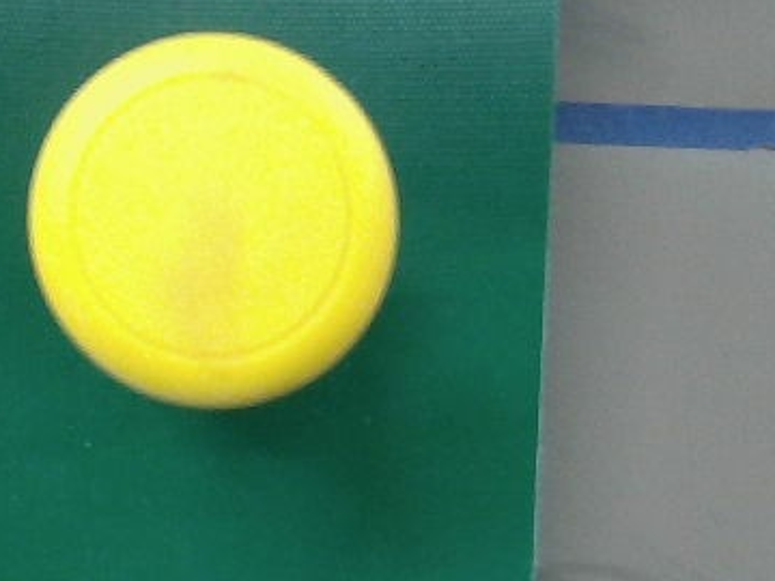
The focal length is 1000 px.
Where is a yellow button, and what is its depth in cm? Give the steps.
Location: (212, 199)
Edge pixels: (213, 35), (213, 407)
Size in pixels = 407 − 35 = 372 px
Actual size ≈ 4.9 cm
Depth = focal length × actual size ÷ size in pixels = 1000 × 4.9 ÷ 372 = 13.2 cm
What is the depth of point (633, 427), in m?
0.255
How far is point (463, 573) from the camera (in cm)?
18.0
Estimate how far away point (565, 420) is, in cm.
25.4
